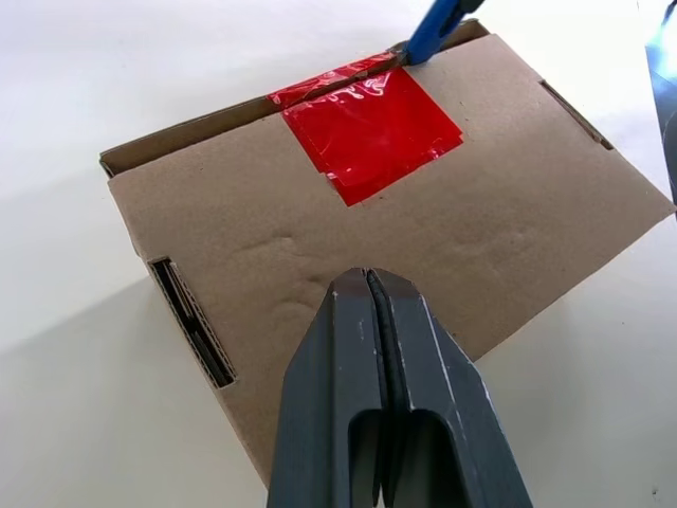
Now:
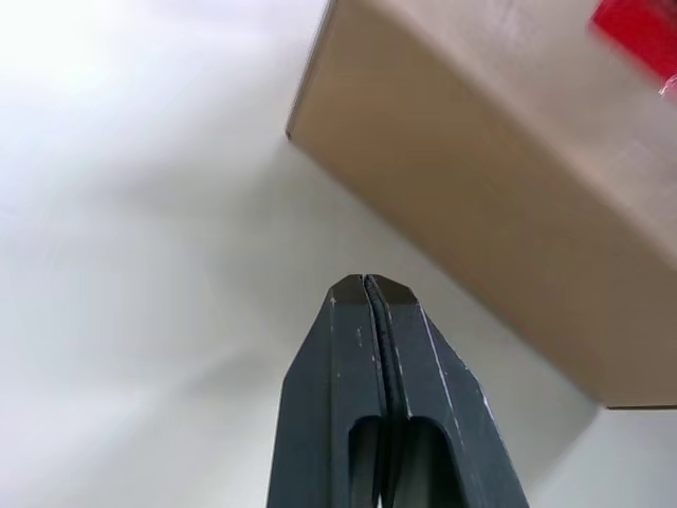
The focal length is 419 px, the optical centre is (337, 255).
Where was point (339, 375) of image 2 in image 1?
on the gripper
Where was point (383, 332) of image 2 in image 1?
on the gripper
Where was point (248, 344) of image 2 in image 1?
out of view
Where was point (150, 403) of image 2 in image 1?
out of view
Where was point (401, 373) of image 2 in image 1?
on the gripper
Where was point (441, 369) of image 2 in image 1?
on the gripper
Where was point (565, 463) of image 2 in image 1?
out of view
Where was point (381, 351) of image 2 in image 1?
on the gripper
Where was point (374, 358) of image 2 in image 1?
on the gripper
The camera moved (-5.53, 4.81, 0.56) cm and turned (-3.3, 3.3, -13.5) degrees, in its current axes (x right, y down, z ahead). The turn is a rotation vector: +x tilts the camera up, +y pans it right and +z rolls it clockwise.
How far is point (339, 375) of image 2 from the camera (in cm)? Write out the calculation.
Same point in image 1: it moves with the camera, so can't triangulate
Estimated depth ≈ 6.2 cm
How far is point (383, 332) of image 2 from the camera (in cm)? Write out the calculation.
Same point in image 1: it moves with the camera, so can't triangulate
Estimated depth ≈ 6.8 cm
